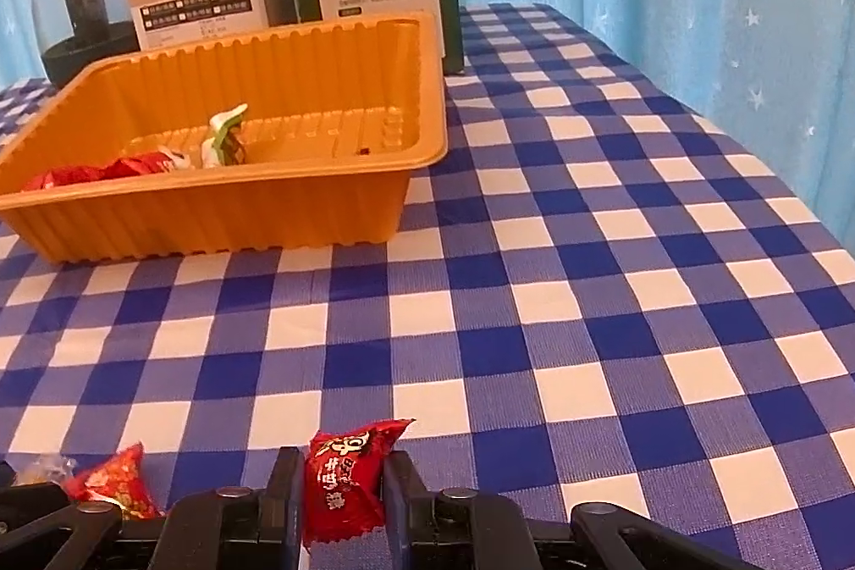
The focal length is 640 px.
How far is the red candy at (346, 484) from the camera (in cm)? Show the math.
Real size ≈ 2.7 cm
Edges: (332, 543), (361, 428)
Size in pixels = sqrt((361 - 332)^2 + (543 - 428)^2) = 119 px
Distance = focal length * real size / size in pixels = 640 * 2.7 / 119 = 14.5 cm
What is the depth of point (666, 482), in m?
0.190
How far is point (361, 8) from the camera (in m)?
0.456
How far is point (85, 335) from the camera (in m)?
0.303
